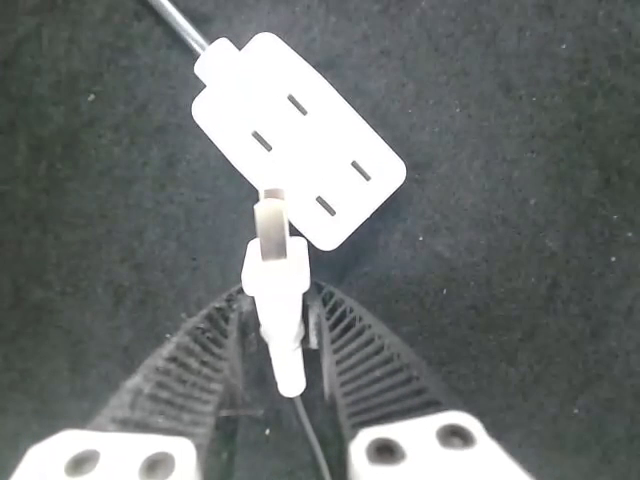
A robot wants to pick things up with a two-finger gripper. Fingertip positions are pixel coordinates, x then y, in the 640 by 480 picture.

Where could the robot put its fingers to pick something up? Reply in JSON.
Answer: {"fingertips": [[221, 210], [359, 71]]}

